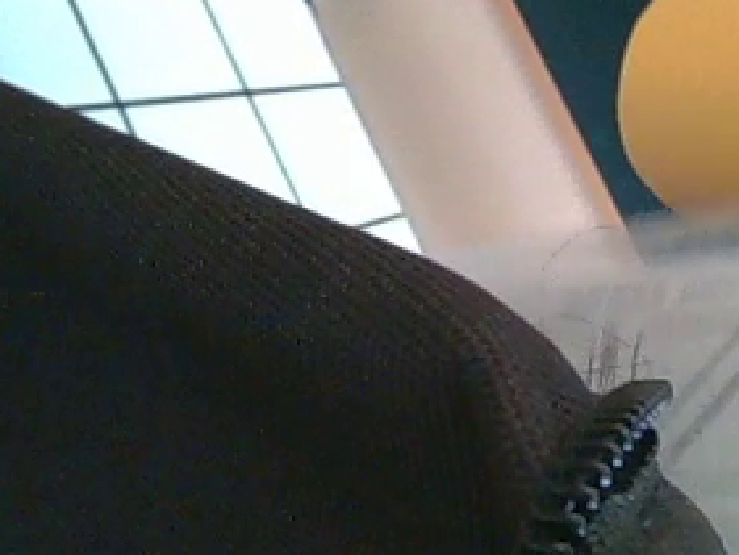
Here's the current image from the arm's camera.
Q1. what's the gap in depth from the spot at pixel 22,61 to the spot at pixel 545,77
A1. 0.178 m.

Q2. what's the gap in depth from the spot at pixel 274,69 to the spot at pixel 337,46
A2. 0.137 m.

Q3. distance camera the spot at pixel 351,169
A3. 0.701 m.

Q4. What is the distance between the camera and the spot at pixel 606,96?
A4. 0.701 m.

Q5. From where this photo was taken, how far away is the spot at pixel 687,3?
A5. 0.653 m.

